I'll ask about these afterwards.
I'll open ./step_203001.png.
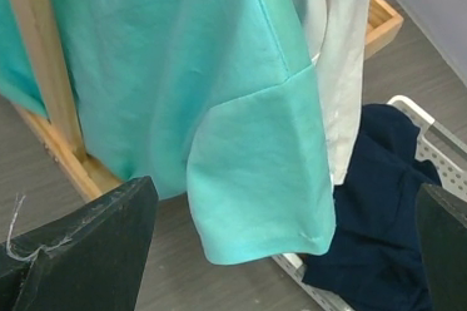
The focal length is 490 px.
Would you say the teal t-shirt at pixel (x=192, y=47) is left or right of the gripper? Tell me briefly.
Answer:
Left, as far as I can tell.
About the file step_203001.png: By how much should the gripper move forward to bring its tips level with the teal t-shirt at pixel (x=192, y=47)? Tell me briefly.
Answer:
About 16.2 centimeters.
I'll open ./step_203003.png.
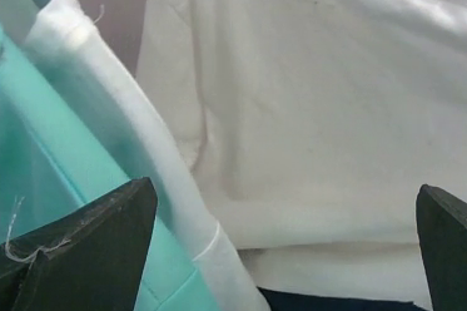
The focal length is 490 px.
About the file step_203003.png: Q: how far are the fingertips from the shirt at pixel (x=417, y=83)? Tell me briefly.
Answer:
roughly 12.1 centimeters
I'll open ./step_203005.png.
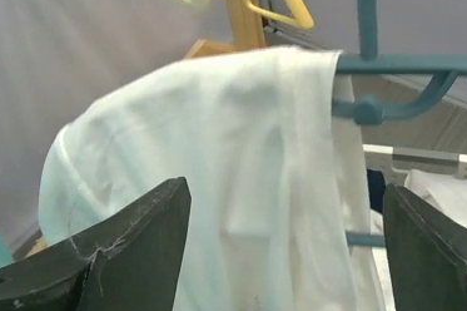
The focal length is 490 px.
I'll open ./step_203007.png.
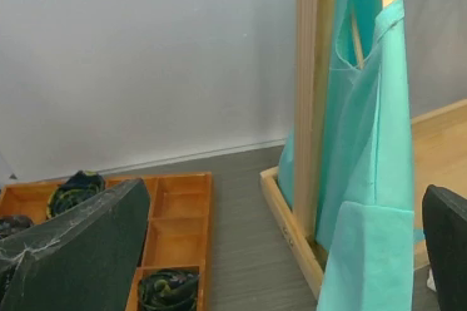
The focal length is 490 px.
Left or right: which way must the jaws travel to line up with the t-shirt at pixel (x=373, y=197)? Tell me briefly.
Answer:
The t-shirt at pixel (x=373, y=197)? right.
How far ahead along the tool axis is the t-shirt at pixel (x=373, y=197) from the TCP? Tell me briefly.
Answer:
I'd say 10.1 centimeters.
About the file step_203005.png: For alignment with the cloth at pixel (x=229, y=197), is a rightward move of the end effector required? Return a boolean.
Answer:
False
